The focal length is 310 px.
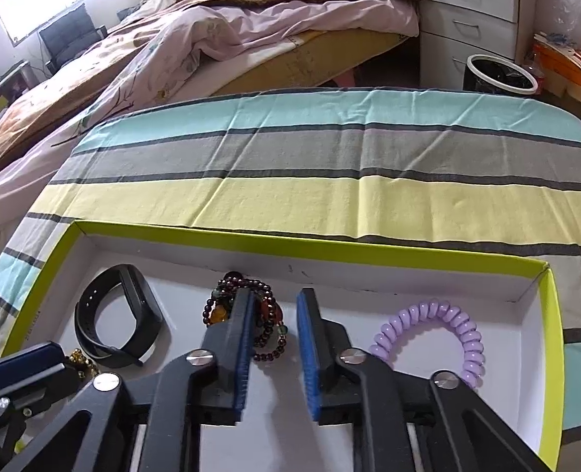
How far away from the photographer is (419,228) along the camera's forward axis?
0.524ft

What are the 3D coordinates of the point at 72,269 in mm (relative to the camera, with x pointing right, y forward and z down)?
(-154, 178, 26)

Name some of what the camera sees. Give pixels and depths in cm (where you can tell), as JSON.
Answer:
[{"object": "dark beaded bracelet", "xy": [263, 316]}, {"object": "bed", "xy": [226, 26], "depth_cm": 61.4}, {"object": "black wristband", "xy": [116, 320], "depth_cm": 15.9}, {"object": "purple coil hair tie", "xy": [434, 335]}, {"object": "bin", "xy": [498, 74], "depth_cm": 72.0}]

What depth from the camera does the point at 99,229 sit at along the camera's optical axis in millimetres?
174

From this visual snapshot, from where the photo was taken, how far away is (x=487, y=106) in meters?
0.203

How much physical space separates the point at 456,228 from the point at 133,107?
627 millimetres

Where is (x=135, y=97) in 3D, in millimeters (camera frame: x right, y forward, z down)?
(-320, 530, -285)

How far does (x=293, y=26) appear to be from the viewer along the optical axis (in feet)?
2.265

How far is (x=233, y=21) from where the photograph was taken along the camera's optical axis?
2.094 ft

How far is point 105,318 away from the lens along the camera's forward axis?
16.1 cm

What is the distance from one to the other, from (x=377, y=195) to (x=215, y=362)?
137 mm

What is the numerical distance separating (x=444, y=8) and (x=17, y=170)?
133.7 centimetres

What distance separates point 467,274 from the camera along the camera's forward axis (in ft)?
0.376

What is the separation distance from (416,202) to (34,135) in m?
0.837

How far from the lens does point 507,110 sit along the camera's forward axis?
0.643 feet

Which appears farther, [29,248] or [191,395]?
[29,248]
